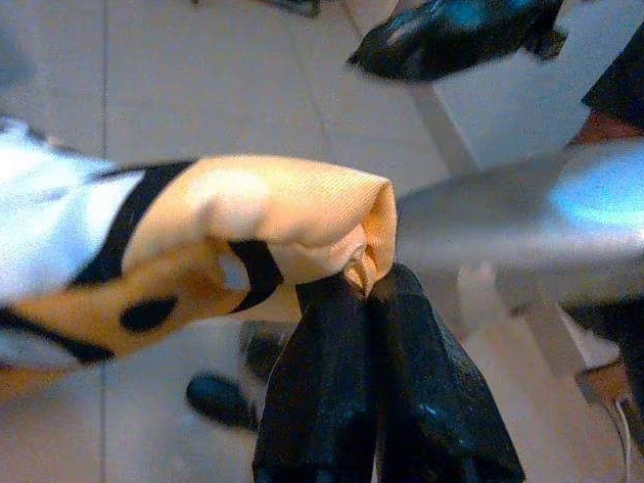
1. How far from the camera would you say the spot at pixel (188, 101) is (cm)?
94.6
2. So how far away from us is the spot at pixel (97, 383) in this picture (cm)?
63.3
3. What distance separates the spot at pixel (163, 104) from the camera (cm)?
92.1
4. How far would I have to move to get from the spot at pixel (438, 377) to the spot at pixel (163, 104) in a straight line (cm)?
98.8
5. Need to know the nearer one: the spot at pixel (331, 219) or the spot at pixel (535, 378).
spot at pixel (331, 219)
